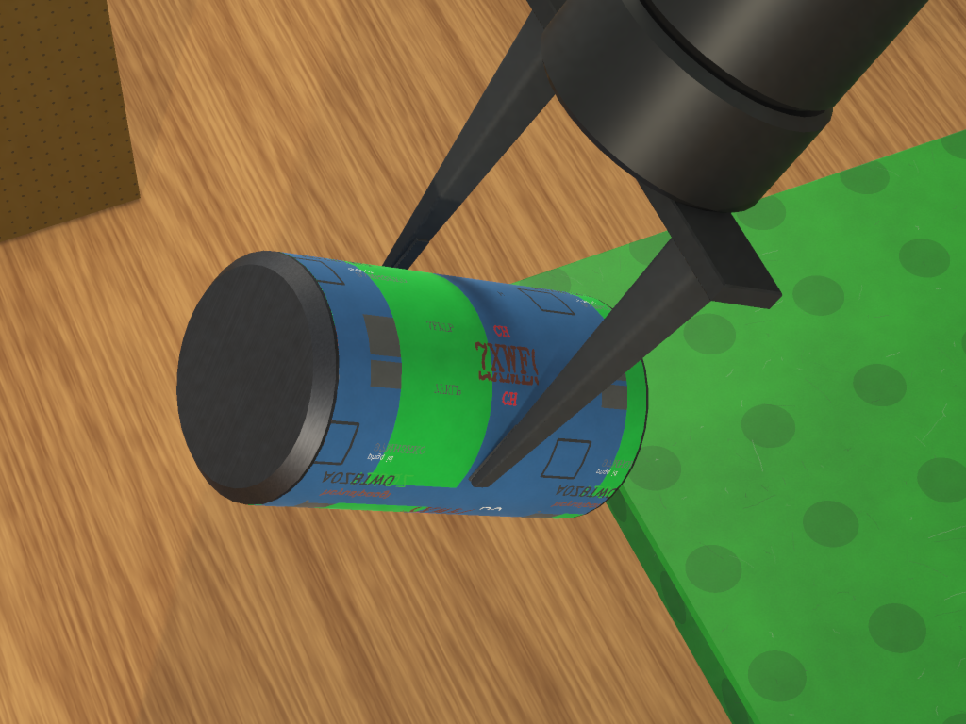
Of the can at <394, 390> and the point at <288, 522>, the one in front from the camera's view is the can at <394, 390>.
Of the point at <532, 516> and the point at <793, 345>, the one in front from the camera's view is the point at <532, 516>.
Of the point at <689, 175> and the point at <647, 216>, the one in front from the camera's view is the point at <689, 175>.
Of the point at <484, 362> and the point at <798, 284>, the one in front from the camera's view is the point at <484, 362>.
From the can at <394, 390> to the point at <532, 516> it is 9cm.
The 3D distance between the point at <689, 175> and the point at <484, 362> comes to 9cm.
